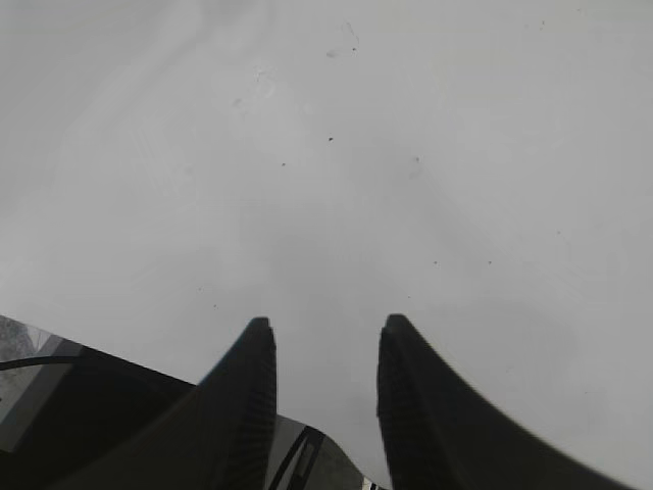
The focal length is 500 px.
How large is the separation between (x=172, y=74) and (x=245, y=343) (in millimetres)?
255

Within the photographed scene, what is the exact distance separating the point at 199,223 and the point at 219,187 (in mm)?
27

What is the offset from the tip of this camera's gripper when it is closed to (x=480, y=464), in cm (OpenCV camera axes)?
(2.0, 0.5, -5.8)

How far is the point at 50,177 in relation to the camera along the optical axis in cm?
32.7

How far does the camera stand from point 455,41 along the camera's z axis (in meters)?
0.301

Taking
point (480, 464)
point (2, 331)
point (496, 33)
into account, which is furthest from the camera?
point (2, 331)

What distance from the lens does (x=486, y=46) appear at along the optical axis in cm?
30.0

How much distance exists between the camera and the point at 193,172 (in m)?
0.322

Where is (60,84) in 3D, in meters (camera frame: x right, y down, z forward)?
(-0.168, -0.089, 0.318)

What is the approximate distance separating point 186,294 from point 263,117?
0.127 metres

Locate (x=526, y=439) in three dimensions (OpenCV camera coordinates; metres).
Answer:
(0.028, 0.030, 0.071)

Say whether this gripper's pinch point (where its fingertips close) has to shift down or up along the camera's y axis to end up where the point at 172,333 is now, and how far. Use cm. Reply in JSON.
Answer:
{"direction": "down", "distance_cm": 4.7}

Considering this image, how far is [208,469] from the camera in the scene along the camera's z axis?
0.208ft

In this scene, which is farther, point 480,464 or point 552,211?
point 552,211

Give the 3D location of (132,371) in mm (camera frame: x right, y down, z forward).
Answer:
(-234, 173, 601)

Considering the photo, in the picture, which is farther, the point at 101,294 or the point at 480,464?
the point at 101,294

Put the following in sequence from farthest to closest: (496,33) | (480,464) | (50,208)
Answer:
1. (50,208)
2. (496,33)
3. (480,464)

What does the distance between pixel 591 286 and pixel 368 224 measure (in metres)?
0.145

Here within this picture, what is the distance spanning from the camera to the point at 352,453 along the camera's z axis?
34.5cm

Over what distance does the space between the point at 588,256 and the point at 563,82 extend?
0.108 m

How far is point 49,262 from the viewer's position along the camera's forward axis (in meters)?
0.337

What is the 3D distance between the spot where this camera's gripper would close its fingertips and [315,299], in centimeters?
21.0

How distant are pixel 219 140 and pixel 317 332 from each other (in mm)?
140

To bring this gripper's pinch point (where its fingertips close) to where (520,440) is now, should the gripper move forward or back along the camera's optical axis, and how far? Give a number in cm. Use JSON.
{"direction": "back", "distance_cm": 5.1}

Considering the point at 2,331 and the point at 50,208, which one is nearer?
the point at 50,208

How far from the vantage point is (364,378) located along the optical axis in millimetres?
336

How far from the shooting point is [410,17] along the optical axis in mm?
301
